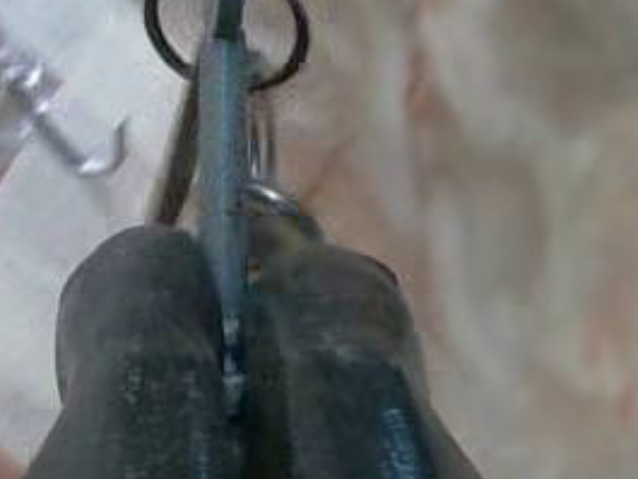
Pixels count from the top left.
Which is closer to the camera if you compare the surface at <335, 388> and the surface at <429, 265>? Format: JSON
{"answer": "surface at <335, 388>"}
Estimate the distance from the camera to the surface at <376, 56>. [cm] Format: JSON
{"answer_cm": 28.5}
i need the depth for the surface at <6, 10>
[cm] Format: JSON
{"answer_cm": 18.3}
farther from camera: the surface at <97, 222> than the surface at <528, 268>? Format: JSON
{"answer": false}
How far away from the viewer does the surface at <480, 157> sit? [cm] Format: JSON
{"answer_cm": 31.3}
How far apart are the surface at <376, 56> and the surface at <528, 268> in real space, point to point? [cm] Format: JSON
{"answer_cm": 8.2}
